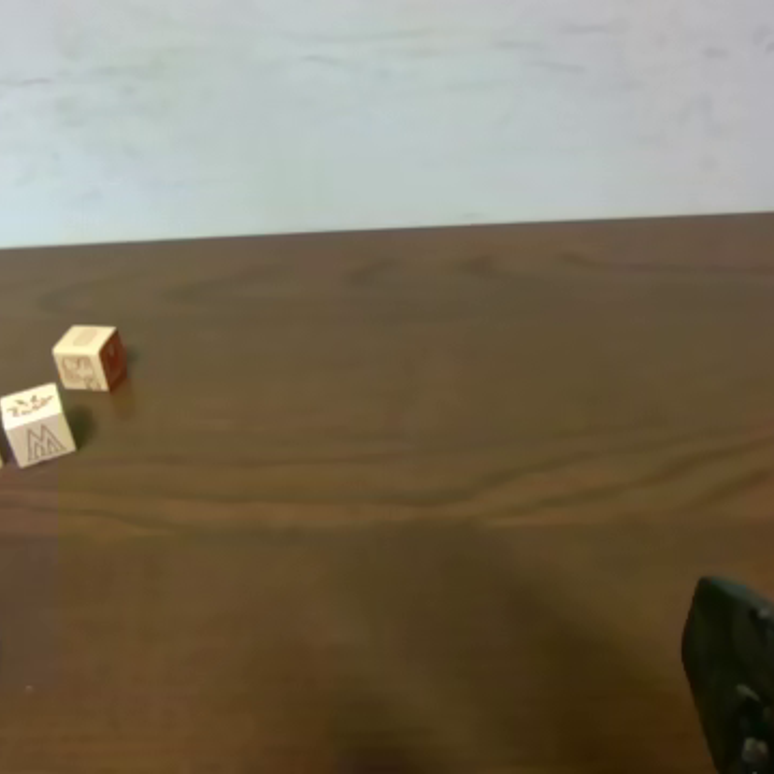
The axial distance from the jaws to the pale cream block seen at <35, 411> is ten inches.
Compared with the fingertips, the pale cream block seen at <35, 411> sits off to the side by six inches to the left.
